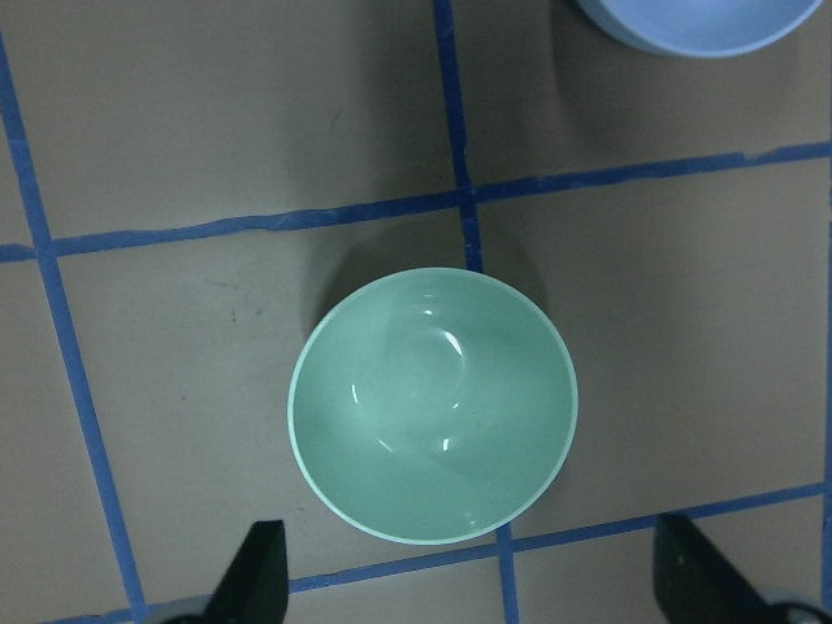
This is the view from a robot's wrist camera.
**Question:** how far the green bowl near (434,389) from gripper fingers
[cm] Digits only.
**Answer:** 21.0

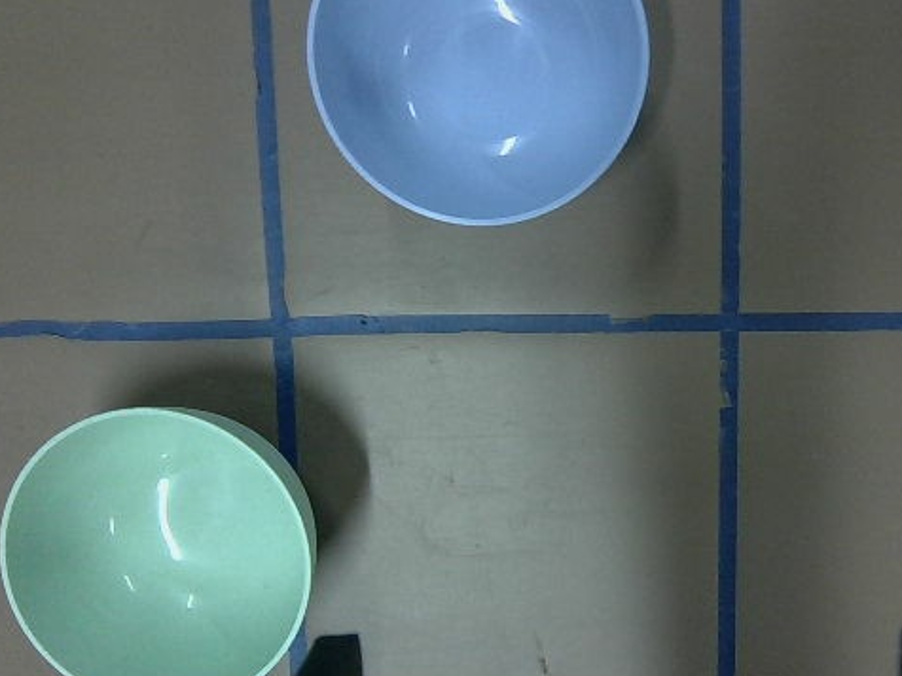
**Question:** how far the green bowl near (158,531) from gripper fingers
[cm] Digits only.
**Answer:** 39.4

